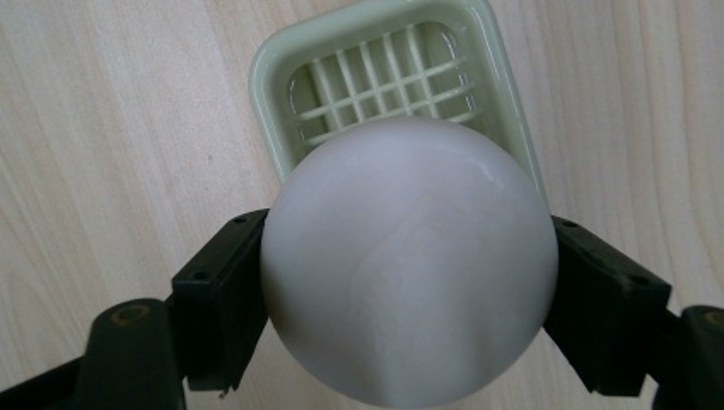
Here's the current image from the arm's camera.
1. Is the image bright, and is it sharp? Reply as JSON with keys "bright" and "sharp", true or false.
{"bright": false, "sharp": false}
2. The green slatted tray at (x=390, y=65) is how far from the camera?
13.7 cm
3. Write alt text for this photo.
A black gripper holds a smooth, round, whitish object above a pale green soap dish on a light wood-grain surface.
4. Let me know the depth of the white ball at (x=407, y=260).
6.7 cm
5. What is the distance between the green slatted tray at (x=390, y=65) and the white ball at (x=407, y=260), measured point to point?
9.3 cm
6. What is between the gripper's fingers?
A smooth, round, whitish object is between the gripper's fingers.
